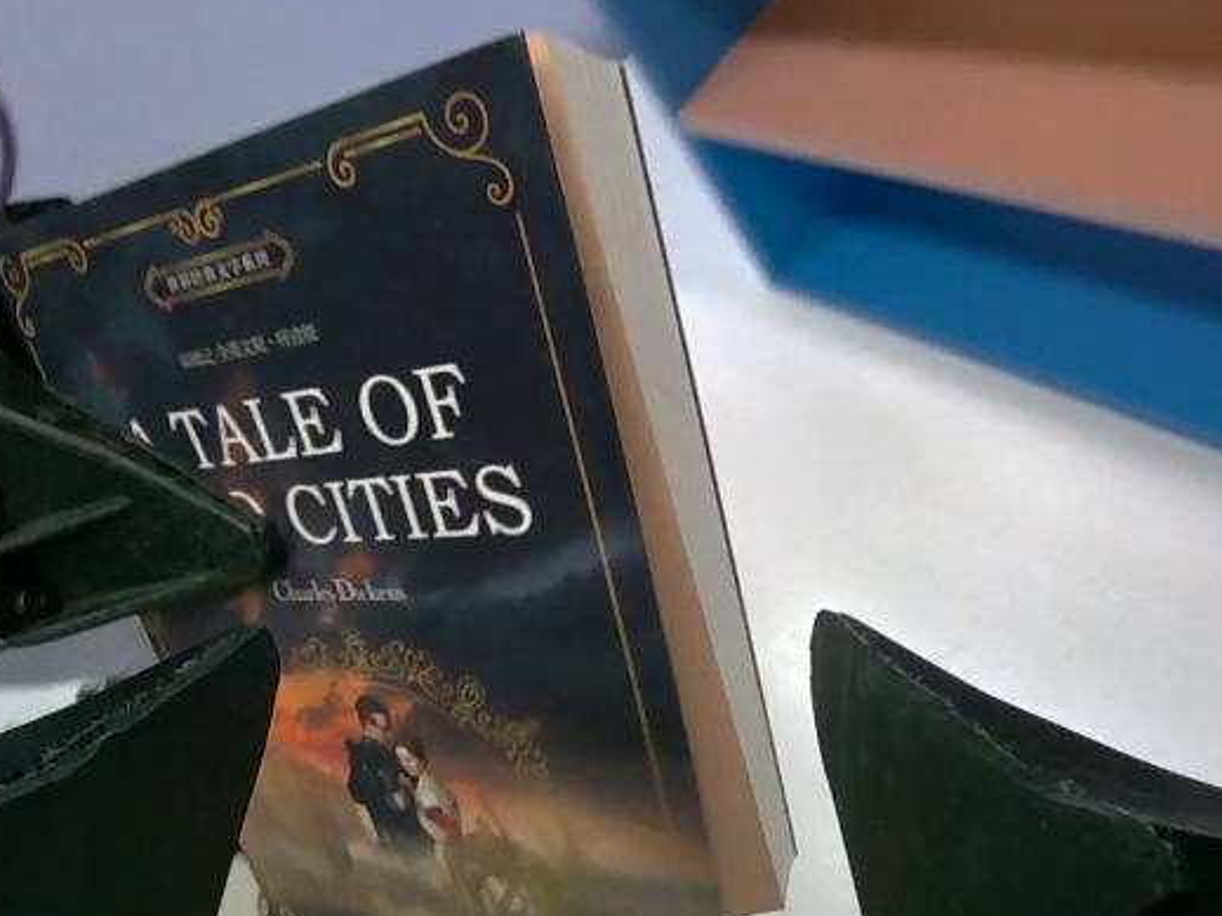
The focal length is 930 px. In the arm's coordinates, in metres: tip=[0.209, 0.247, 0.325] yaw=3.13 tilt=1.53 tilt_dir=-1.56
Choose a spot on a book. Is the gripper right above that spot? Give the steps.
Book: at (387, 314)
Where the gripper would land: (613, 699)
Gap right in the picture ≈ -0.009 m
Gap up in the picture ≈ 0.050 m
Picture right, in the arm's axes = (cos(yaw), sin(yaw)) = (cos(3.13), sin(3.13)) = (-1.000, 0.012)
Picture up, in the arm's axes = (-sin(yaw), cos(yaw)) = (-0.012, -1.000)
Move = gap right × picture right + gap up × picture up = -0.009 × (-1.000, 0.012) + 0.050 × (-0.012, -1.000) = (0.008, -0.050) m
Goal = tip + move = (0.209, 0.247) + (0.008, -0.050) = (0.217, 0.197) m
Distance to move = √(0.008² + (-0.050)²) = 0.051 m
Lined up (within 0.02 m)? 0.051 ≥ 0.02, so no
